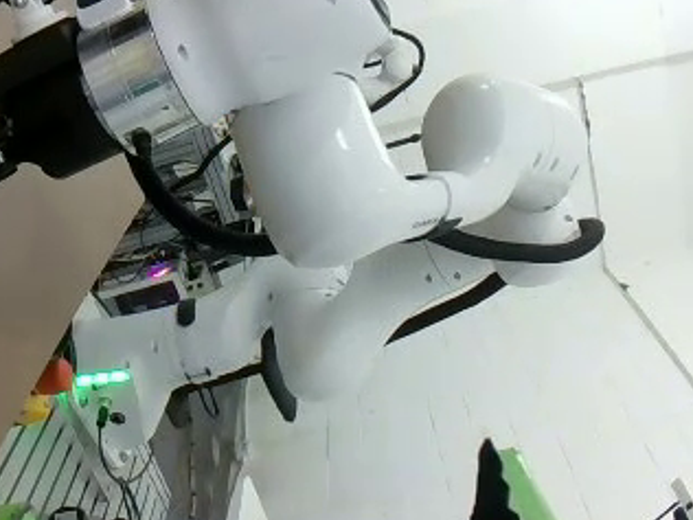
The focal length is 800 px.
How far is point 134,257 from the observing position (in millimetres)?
2866

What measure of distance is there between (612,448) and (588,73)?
85.46 inches

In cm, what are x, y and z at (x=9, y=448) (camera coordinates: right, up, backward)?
(-37.7, -21.4, -82.4)

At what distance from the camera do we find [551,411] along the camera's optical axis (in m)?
3.88

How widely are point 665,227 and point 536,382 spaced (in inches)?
58.82

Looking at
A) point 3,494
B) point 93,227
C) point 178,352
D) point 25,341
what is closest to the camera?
point 25,341

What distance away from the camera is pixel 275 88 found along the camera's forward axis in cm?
46.3

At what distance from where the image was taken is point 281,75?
0.46m

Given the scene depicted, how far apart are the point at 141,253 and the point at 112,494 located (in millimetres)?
1900

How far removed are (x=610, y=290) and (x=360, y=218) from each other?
4473mm

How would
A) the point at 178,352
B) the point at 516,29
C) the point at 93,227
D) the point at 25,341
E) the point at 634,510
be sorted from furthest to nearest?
the point at 516,29
the point at 634,510
the point at 178,352
the point at 93,227
the point at 25,341

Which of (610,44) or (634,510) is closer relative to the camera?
(634,510)

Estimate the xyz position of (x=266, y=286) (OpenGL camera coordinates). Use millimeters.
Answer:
(-102, -34, -1015)

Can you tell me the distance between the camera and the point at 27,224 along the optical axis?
722mm

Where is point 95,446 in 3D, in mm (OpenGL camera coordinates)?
(-333, -251, -1006)

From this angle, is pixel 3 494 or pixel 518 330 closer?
pixel 3 494

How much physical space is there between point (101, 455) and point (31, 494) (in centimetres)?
17.2

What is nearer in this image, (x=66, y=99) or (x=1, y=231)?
(x=66, y=99)

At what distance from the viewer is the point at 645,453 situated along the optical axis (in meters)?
3.38

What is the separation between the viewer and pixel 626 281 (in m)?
4.67

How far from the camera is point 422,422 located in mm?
4104

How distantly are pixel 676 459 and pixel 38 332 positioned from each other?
127.01 inches

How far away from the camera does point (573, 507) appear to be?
10.647ft
